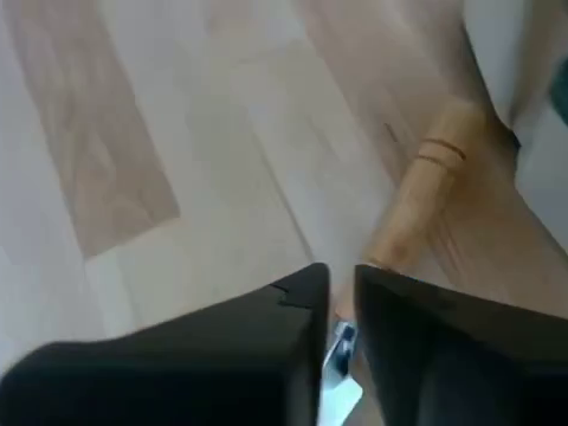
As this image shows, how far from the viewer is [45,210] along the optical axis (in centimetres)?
17.8

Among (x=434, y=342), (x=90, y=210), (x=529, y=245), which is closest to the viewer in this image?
(x=434, y=342)

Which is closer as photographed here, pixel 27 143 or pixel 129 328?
pixel 129 328

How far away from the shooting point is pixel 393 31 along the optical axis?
0.178 m

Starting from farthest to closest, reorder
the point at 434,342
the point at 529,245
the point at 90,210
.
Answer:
1. the point at 90,210
2. the point at 529,245
3. the point at 434,342

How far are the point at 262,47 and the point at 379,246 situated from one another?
10.9 centimetres

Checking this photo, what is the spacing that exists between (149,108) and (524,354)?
0.181 meters

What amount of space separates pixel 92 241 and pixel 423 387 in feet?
0.507

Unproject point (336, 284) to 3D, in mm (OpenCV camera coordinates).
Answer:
(21, 29, 154)

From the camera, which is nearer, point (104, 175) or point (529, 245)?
point (529, 245)

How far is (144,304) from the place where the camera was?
0.532 feet

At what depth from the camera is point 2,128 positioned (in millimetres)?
191

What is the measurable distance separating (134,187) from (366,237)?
10.4 centimetres

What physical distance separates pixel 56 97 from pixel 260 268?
0.431 feet

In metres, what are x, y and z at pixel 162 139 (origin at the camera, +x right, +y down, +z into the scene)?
(-0.055, -0.034, 0.179)

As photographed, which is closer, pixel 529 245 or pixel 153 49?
pixel 529 245

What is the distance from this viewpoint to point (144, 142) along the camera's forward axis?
0.590 ft

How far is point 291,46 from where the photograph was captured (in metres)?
0.182

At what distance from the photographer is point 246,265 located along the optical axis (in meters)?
0.161

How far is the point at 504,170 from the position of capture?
0.156 metres

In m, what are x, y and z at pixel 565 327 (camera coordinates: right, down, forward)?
(0.036, 0.015, 0.047)

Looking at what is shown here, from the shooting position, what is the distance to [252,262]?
6.33 inches

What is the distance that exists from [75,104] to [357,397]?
0.596ft
